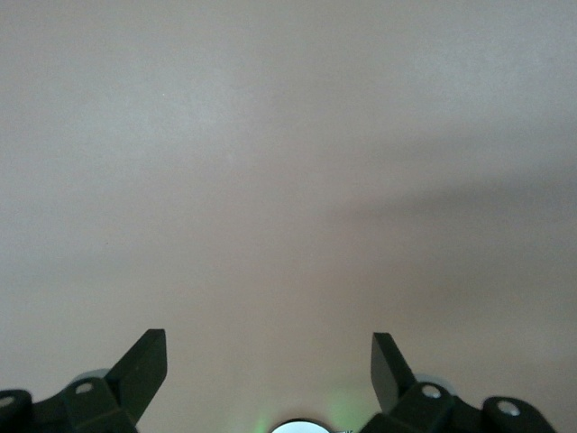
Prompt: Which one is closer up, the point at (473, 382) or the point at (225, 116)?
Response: the point at (225, 116)

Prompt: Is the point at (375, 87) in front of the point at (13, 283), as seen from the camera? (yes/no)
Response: yes

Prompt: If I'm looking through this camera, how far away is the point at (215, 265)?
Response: 59.6 centimetres

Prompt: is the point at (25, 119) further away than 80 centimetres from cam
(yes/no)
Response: no

